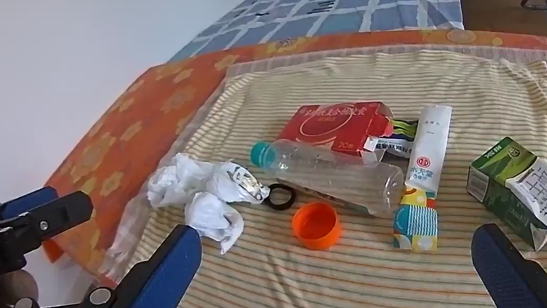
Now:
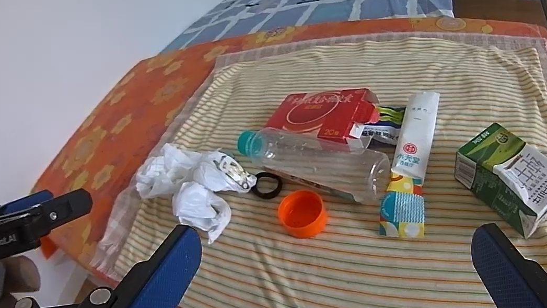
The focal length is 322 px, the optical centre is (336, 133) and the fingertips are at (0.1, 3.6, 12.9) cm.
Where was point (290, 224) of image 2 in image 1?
[304, 236]
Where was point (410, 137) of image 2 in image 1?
[424, 150]
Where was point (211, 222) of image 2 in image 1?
[224, 232]
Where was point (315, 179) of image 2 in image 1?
[329, 191]
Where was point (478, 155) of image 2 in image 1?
[491, 169]
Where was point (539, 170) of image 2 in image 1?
out of view
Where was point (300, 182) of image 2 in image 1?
[314, 194]
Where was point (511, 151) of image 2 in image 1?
[522, 165]
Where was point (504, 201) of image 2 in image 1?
[516, 215]
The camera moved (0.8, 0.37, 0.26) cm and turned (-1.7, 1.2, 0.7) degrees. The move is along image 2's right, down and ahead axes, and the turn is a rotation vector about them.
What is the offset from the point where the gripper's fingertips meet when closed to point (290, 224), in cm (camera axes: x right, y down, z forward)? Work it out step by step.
Match in image 1: (304, 236)
Lens distortion: small
Corrected for the turn = (304, 236) rotated by (1.7, -1.2, -0.7) degrees = (299, 226)
Disparity in x = 299 - 290 = 9 px, too small to triangulate
Depth ≈ 31.1 cm
Right of the camera ≈ -4.6 cm
Down from the camera ≈ 9.1 cm
Offset = (right, down, depth) - fingertips = (-4.6, 9.1, 31.1) - (0.1, 3.6, 12.9) = (-4.7, 5.5, 18.2) cm
Would the fingertips close on that exact spot? no
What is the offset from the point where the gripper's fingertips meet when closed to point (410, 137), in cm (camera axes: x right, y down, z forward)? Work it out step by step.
Match in image 1: (424, 150)
Lens distortion: small
Corrected for the turn = (424, 150) rotated by (1.7, -1.2, -0.7) degrees = (417, 139)
Disparity in x = 417 - 410 = 7 px, too small to triangulate
Depth ≈ 34.4 cm
Right of the camera ≈ 8.1 cm
Down from the camera ≈ 0.5 cm
Offset = (right, down, depth) - fingertips = (8.1, 0.5, 34.4) - (0.1, 3.6, 12.9) = (8.0, -3.1, 21.5) cm
Would the fingertips close on that exact spot? no
